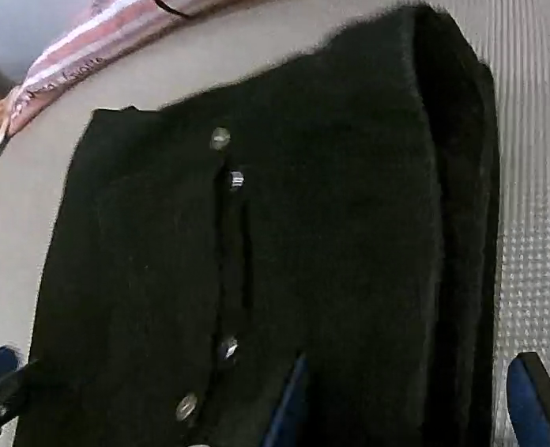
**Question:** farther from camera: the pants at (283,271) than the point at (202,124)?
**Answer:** nope

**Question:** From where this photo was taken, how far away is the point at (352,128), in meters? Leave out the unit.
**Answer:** 0.163

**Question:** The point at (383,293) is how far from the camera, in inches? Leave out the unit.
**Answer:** 5.4

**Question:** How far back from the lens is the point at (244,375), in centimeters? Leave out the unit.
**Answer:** 15.9

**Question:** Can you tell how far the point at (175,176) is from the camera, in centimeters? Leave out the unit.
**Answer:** 22.3

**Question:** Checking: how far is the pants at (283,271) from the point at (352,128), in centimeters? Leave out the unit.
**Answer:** 5.4

